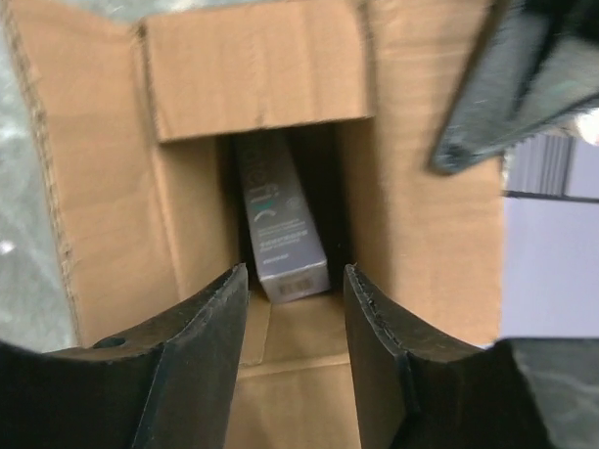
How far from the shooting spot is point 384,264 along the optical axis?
183 mm

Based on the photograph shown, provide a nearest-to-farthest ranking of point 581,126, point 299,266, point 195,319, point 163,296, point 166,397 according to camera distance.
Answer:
point 166,397
point 195,319
point 163,296
point 299,266
point 581,126

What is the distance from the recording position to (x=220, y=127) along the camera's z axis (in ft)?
0.542

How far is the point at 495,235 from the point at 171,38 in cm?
16.0

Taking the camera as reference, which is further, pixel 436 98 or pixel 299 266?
pixel 299 266

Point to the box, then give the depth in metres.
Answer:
(95, 169), 0.142 metres

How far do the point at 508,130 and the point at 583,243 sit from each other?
50.5cm

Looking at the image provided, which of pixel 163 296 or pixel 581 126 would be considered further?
pixel 581 126

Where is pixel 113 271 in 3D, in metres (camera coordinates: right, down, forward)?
(-0.071, 0.018, 0.148)

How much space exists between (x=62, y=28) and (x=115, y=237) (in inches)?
2.95

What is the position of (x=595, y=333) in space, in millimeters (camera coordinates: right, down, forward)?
(399, 146, 504)

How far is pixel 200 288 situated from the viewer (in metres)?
0.209

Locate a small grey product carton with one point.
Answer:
(279, 228)

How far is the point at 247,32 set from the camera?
0.158 meters

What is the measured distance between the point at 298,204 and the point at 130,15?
0.223m

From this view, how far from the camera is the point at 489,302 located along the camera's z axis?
0.553 feet

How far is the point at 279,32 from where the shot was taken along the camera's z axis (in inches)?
6.23

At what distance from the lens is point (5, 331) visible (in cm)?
30.4

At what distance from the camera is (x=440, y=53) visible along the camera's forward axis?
154 mm
